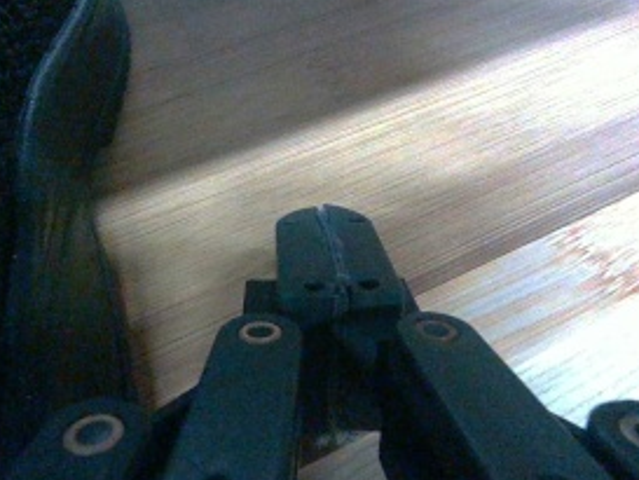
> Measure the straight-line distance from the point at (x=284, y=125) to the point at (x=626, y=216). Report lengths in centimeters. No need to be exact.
roughly 9 cm
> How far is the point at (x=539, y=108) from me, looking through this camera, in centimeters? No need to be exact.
15 cm.
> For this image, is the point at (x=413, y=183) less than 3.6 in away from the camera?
No
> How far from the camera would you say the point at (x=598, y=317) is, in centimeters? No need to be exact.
Depth: 12 cm.
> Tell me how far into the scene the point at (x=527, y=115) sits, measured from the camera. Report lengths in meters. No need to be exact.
Around 0.15 m.
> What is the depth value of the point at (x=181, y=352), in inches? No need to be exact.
4 in from the camera.
